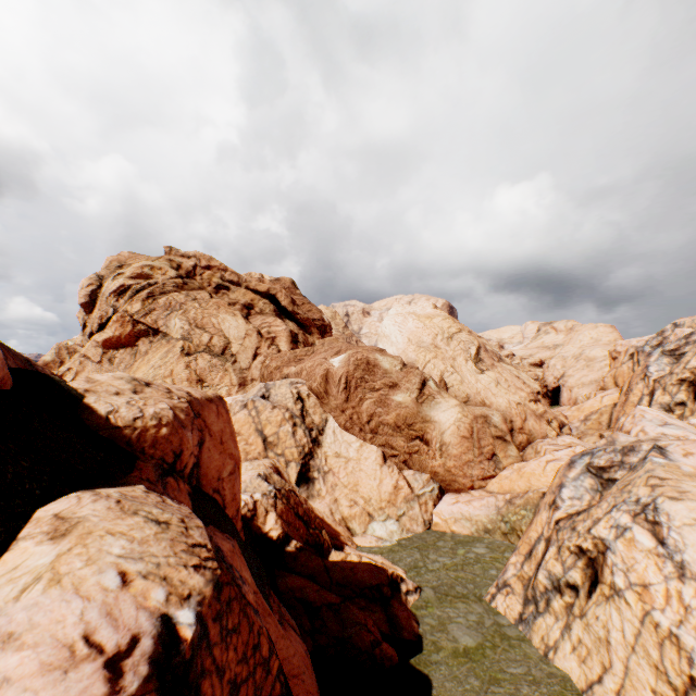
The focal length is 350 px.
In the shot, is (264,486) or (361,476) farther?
(361,476)

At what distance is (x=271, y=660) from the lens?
3.90 m

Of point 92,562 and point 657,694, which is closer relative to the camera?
point 92,562

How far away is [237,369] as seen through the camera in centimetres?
3788

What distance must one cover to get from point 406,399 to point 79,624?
2826 centimetres

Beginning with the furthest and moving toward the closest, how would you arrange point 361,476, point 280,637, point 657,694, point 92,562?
point 361,476
point 657,694
point 280,637
point 92,562

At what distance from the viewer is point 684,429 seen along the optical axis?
15.9 m

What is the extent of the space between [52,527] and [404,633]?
14.1 metres

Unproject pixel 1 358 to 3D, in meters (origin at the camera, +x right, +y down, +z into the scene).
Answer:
(-5.33, 0.16, 5.35)

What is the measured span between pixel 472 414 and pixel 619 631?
65.9ft

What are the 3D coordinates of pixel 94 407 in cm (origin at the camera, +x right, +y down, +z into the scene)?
(-503, 117, 690)

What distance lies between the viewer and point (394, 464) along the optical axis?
28234mm

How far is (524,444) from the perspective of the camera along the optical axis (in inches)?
1252

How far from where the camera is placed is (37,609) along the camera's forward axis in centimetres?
263

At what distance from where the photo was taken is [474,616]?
14352mm

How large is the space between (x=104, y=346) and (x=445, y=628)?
38.3 metres

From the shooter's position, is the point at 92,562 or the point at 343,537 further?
the point at 343,537

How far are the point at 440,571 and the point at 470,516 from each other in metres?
6.72

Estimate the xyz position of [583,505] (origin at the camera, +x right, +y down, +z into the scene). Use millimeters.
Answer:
(9678, 6459, 14305)

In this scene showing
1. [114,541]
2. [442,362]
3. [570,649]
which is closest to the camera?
[114,541]

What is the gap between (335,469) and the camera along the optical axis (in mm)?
27281

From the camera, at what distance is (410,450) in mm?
28453

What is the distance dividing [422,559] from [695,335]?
33513 millimetres
